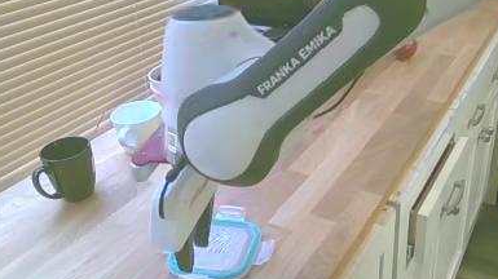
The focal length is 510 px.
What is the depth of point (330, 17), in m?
0.386
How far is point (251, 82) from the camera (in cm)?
42.1
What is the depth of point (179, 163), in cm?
56.2
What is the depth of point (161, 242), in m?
0.565
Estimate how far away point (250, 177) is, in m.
0.453
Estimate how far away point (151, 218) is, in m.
0.556
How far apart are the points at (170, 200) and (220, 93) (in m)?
0.170
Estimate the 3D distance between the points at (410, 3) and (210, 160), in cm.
21.3
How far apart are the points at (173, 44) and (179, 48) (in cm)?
0.8
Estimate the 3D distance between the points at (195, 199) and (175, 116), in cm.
10.3
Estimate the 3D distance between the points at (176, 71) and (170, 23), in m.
0.051
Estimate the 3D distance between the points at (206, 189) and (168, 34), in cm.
20.3
